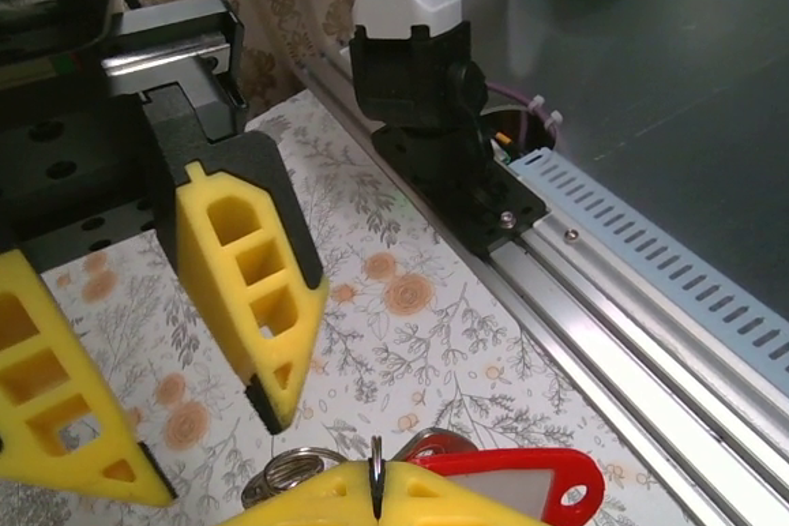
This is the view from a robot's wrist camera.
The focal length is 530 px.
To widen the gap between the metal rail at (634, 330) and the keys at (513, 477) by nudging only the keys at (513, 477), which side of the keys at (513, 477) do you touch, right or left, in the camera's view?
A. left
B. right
B
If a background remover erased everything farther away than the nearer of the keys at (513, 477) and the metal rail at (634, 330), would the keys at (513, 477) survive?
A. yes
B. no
A
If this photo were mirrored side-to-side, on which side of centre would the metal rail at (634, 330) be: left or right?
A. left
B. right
A
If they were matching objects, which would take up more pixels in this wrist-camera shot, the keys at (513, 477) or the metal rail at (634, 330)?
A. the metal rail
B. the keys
B
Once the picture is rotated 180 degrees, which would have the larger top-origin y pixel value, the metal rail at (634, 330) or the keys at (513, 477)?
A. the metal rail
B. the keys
A
